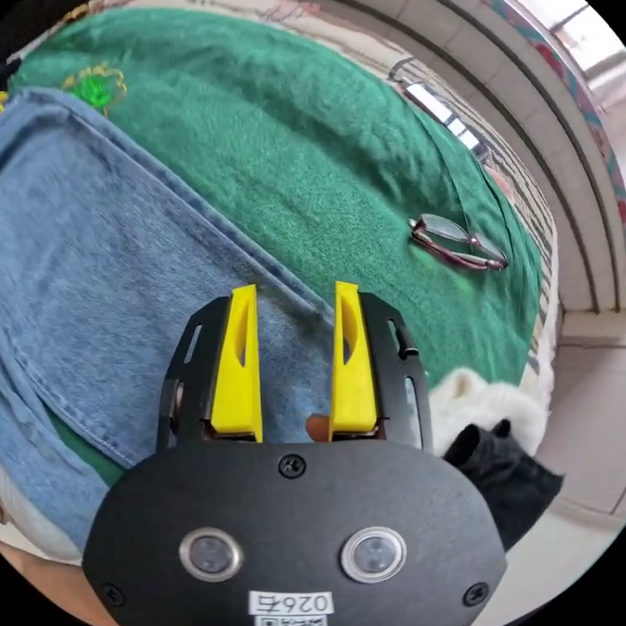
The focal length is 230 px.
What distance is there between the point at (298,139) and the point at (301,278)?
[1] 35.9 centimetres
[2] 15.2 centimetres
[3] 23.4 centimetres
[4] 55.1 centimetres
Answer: [2]
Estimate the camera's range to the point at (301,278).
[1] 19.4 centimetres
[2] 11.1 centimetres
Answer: [1]
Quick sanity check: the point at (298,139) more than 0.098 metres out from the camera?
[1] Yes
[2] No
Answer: [1]
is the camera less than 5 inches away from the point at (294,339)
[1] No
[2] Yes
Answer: [1]
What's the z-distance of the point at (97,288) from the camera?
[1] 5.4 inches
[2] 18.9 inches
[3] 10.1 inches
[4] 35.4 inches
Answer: [1]
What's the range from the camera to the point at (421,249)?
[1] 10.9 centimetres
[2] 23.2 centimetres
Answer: [2]
